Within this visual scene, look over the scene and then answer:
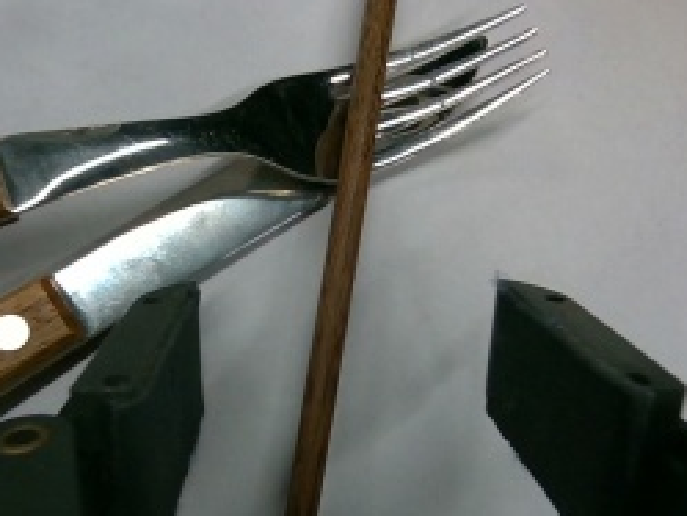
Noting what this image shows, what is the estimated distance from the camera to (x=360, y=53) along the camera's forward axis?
13.0 cm

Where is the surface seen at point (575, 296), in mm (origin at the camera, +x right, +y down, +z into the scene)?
(49, 8, 131)

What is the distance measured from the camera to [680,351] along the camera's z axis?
135mm

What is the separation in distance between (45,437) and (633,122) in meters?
0.142

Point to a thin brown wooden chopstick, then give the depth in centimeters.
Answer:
(329, 326), 11.3 centimeters

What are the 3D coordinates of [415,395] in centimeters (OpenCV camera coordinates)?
(1.4, 2.7, 11.6)

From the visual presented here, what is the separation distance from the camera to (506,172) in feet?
0.441

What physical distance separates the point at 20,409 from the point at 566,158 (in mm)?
123

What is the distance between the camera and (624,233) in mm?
139

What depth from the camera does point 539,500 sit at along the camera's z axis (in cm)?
11.7

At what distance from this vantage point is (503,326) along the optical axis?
3.62 inches

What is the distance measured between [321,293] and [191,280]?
25mm

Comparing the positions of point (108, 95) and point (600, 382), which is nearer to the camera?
point (600, 382)

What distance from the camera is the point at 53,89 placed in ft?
0.366

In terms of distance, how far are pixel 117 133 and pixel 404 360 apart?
66 millimetres

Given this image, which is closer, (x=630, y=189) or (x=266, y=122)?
(x=266, y=122)

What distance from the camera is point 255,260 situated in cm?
11.4

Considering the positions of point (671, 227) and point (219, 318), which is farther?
point (671, 227)

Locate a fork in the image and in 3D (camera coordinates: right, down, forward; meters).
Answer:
[266, 125], at (-0.014, -0.024, 0.111)
